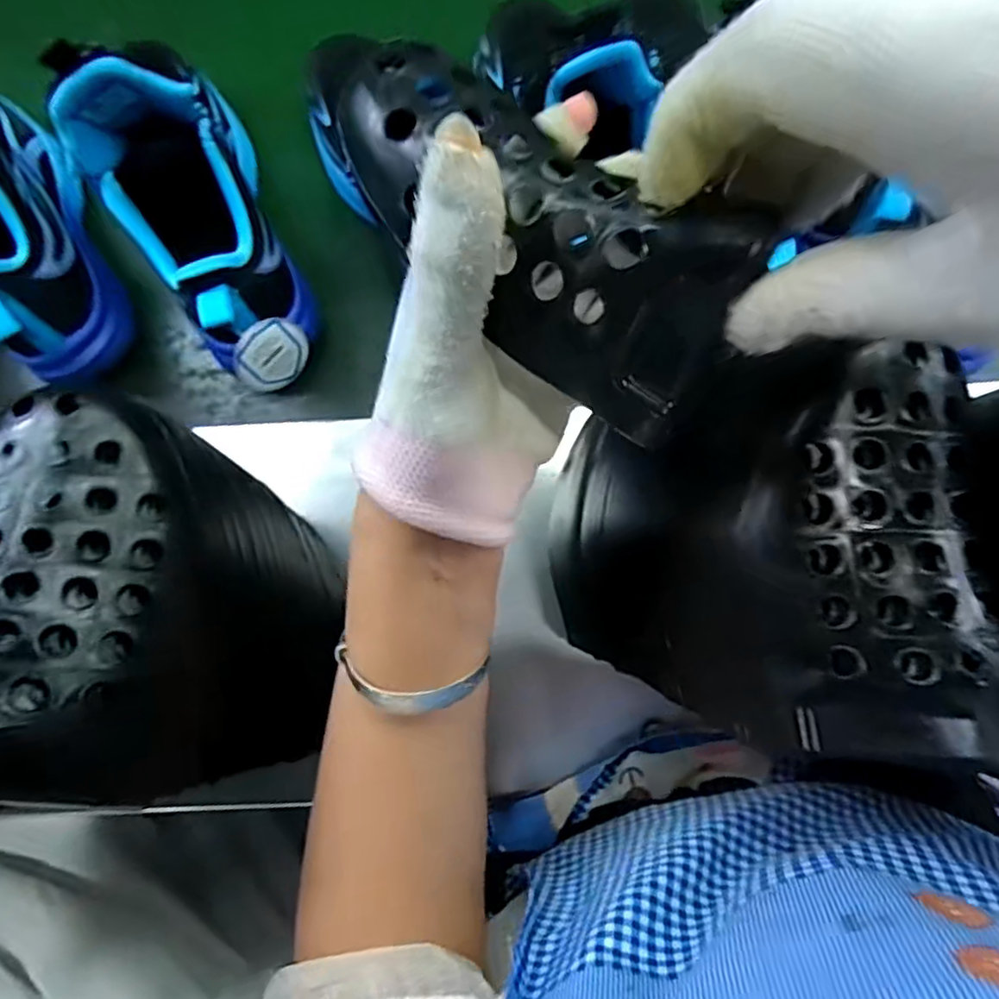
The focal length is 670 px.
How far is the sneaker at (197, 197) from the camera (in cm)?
38.8
